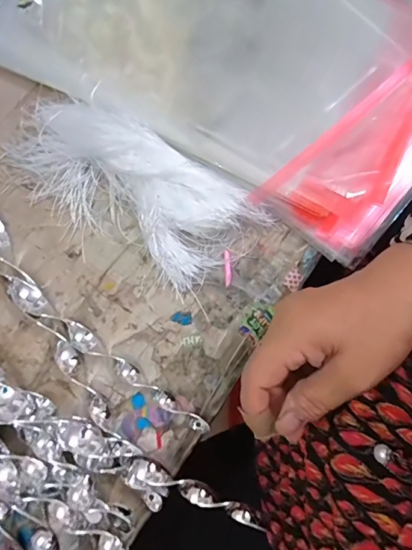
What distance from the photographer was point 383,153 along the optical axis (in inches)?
13.36

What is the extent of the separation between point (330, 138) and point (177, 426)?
270 mm

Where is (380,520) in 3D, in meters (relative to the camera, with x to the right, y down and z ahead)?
(0.093, 0.128, 0.228)

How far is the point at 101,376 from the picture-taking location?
0.337 metres

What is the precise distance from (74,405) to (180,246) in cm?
14.6

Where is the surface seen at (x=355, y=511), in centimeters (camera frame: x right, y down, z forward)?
(8.2, 12.7, 23.5)

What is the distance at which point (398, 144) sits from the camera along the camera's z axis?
1.121 feet

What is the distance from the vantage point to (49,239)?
360 millimetres

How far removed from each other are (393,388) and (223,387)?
0.135 meters

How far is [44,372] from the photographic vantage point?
1.116 feet

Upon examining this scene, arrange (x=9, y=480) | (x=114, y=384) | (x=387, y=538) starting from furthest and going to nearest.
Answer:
(x=114, y=384) > (x=9, y=480) > (x=387, y=538)

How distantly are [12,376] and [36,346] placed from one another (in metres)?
0.027

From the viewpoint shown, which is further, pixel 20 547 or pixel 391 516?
pixel 20 547

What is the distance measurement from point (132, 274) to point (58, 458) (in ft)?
0.457

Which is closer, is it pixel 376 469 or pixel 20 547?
pixel 376 469

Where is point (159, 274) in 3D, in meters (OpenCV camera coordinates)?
(-0.039, -0.002, 0.348)

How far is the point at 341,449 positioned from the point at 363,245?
0.159 meters

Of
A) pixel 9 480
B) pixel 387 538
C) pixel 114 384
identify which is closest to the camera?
pixel 387 538

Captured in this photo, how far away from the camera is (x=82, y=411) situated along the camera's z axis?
331mm

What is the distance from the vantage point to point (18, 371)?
341 millimetres

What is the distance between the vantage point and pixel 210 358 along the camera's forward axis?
0.336 m

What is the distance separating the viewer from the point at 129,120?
0.349 meters

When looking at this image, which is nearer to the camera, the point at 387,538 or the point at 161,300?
the point at 387,538
